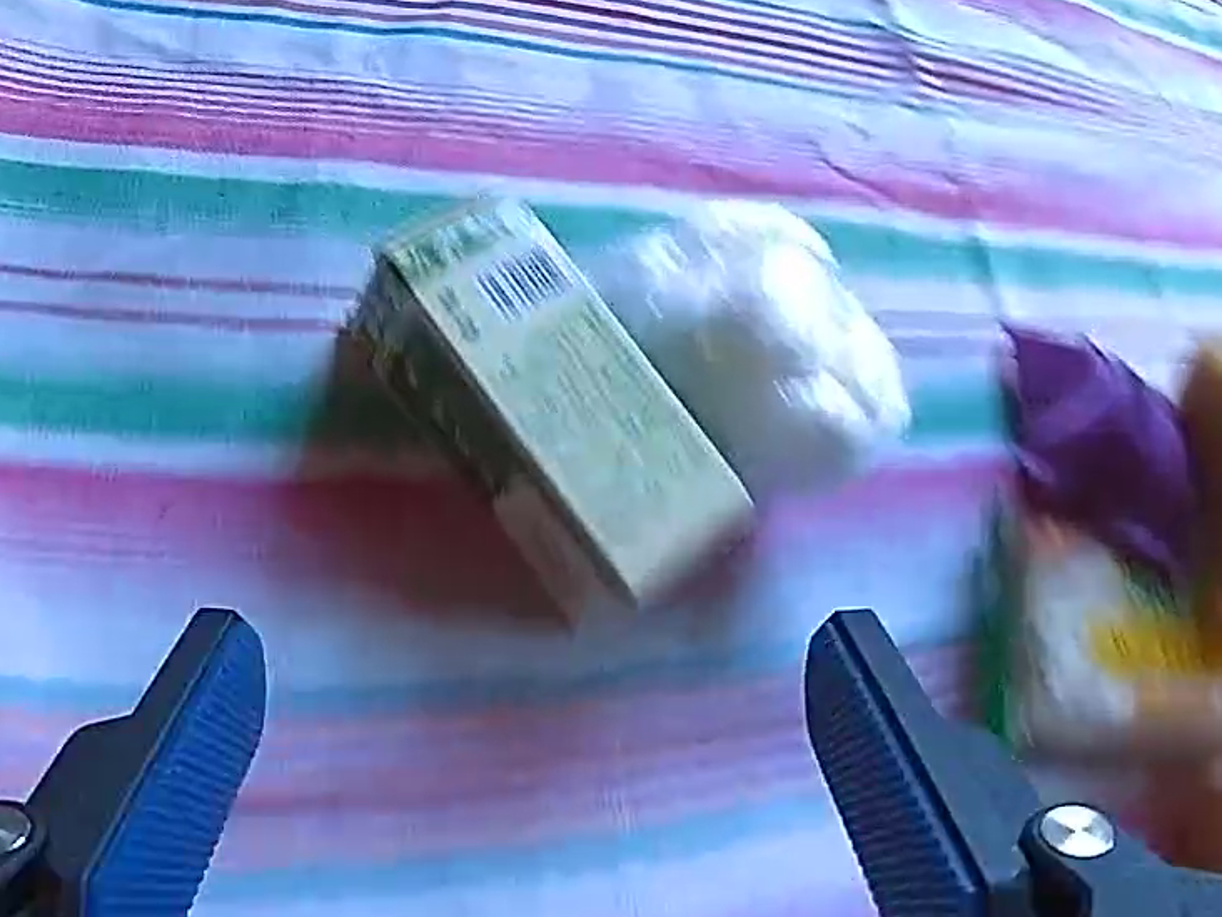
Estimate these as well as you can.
- soft white wad in frame: yes
- the pale green carton at 558,405 camera range: 16.6 centimetres
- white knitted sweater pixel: white knitted sweater not found
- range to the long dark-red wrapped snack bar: can't see any long dark-red wrapped snack bar
- striped tablecloth position in the image: 259,52
